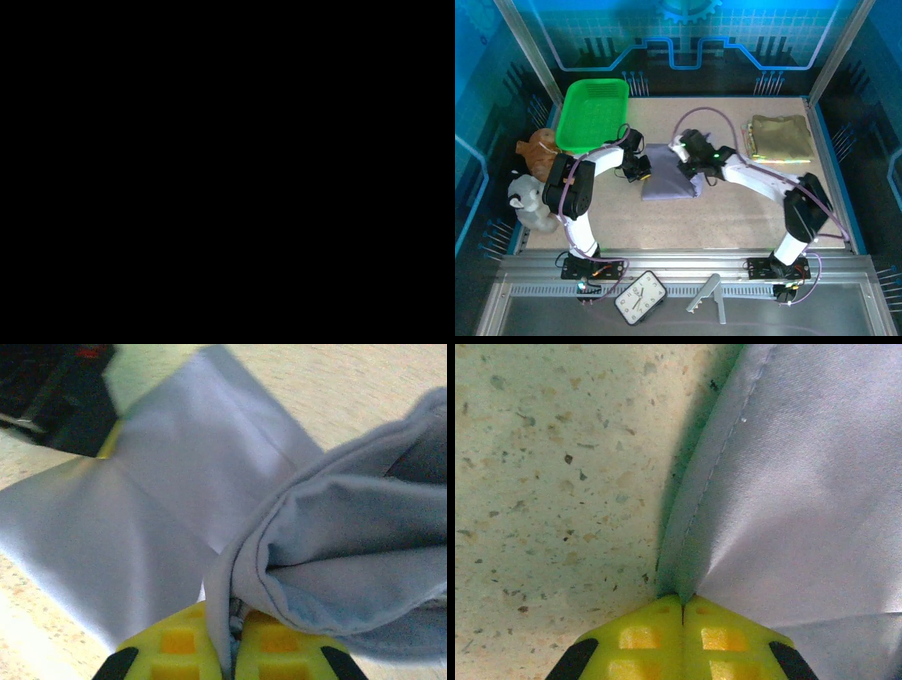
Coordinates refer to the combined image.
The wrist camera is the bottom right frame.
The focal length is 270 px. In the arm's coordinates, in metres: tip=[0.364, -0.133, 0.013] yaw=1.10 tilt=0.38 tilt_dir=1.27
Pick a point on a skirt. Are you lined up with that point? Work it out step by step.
Skirt: at (790, 483)
Going straight down, the gripper lands at: (680, 608)
Gap right in the picture: about 0.035 m
Gap up in the picture: about 0.043 m
Picture right, in the arm's axes = (cos(yaw), sin(yaw)) = (cos(1.10), sin(1.10)) = (0.454, 0.891)
Picture up, in the arm's axes = (-sin(yaw), cos(yaw)) = (-0.891, 0.454)
Move = gap right * picture right + gap up * picture up = 0.035 * (0.454, 0.891) + 0.043 * (-0.891, 0.454) = (-0.022, 0.051) m
New position = tip + move = (0.364, -0.133) + (-0.022, 0.051) = (0.342, -0.082) m
Distance to move = sqrt((-0.022)^2 + 0.051^2) = 0.056 m
Lined up (within 0.02 m)? 0.056 >= 0.02, so no
